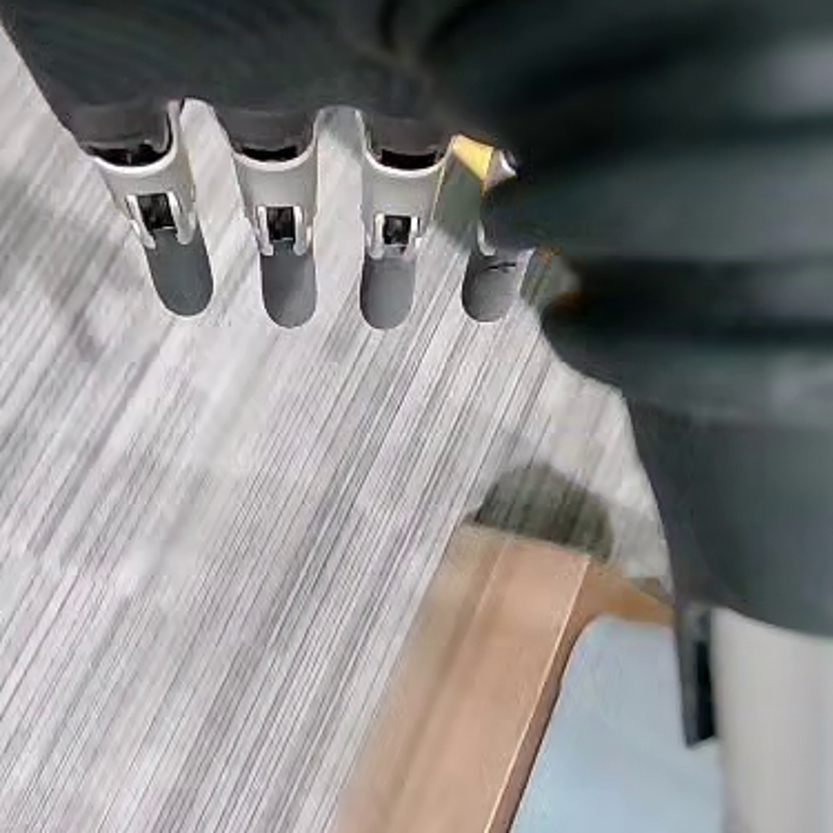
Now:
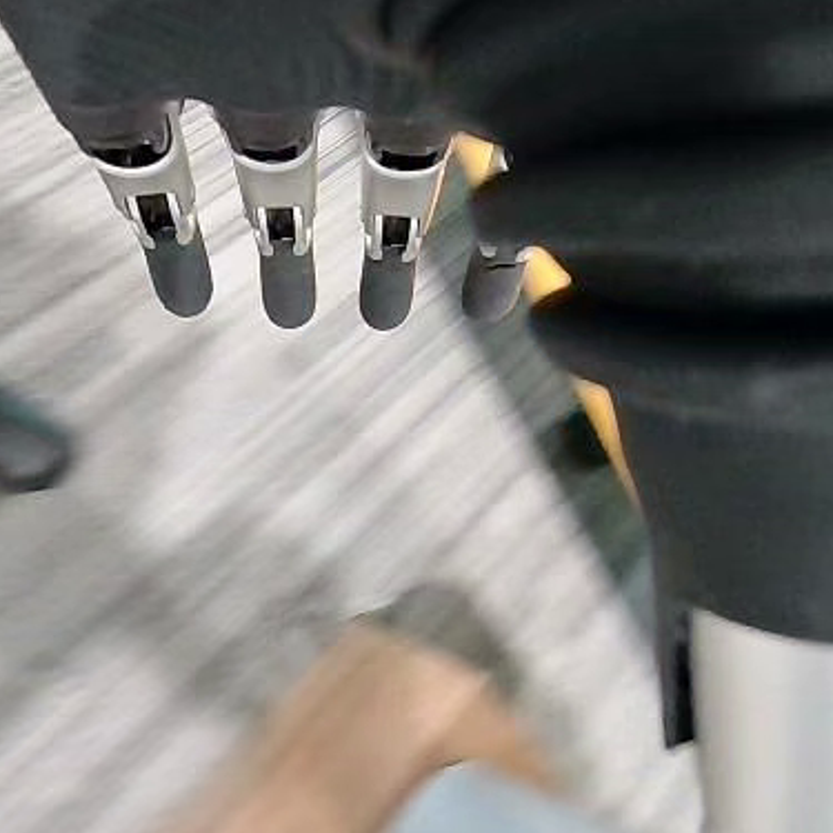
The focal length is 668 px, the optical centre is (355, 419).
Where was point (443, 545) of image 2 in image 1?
[510, 437]
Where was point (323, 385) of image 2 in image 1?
[375, 356]
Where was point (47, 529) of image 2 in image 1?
[225, 557]
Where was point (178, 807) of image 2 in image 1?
[390, 697]
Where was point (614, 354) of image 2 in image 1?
on the gripper
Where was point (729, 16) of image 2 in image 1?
on the gripper
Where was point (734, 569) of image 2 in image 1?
on the gripper
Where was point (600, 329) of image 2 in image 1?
on the gripper
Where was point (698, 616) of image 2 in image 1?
on the gripper
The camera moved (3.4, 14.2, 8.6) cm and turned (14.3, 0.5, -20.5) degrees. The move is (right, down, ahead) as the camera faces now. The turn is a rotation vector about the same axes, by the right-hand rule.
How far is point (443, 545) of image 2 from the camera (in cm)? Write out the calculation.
In image 1: (510, 437)
Lens distortion: small
Corrected for the turn = (510, 437) rotated by (-14.3, -0.5, 20.5) degrees = (464, 661)
Shift in y = 661 − 545 = 116 px
Pixels from centre = 661 − 419 = 242 px
Depth = (focal length × move down − pixels from centre × move ahead) / shift = (668 × 14.2 − 242 × 8.6) / 116 = (9485.6 − 2081.2) / 116 = 7404.4 / 116 = 63.8 cm
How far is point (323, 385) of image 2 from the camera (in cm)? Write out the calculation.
In image 1: (375, 356)
Lens distortion: small
Corrected for the turn = (375, 356) rotated by (-14.3, -0.5, 20.5) degrees = (361, 530)
Shift in y = 530 − 385 = 145 px
Pixels from centre = 530 − 419 = 111 px
Depth = (focal length × move down − pixels from centre × move ahead) / shift = (668 × 14.2 − 111 × 8.6) / 145 = (9485.6 − 954.6) / 145 = 8531 / 145 = 58.8 cm
